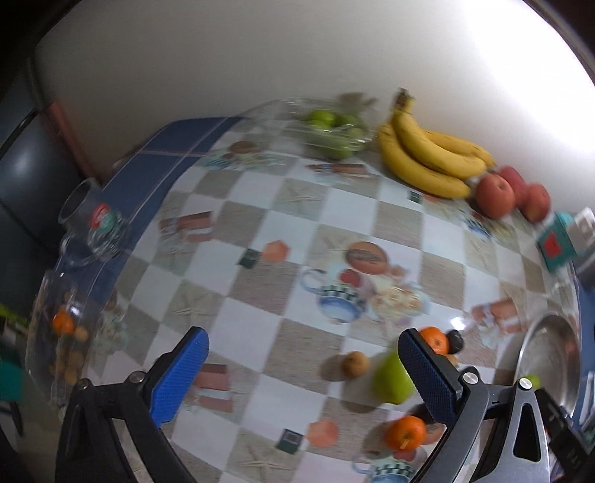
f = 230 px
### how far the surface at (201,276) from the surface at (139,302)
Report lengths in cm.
9.8cm

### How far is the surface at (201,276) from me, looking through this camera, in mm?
254mm

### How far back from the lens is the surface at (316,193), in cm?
30.2cm

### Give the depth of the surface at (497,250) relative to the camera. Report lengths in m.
0.249m

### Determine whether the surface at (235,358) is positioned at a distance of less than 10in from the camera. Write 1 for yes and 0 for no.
1

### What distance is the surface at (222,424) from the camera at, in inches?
6.9in

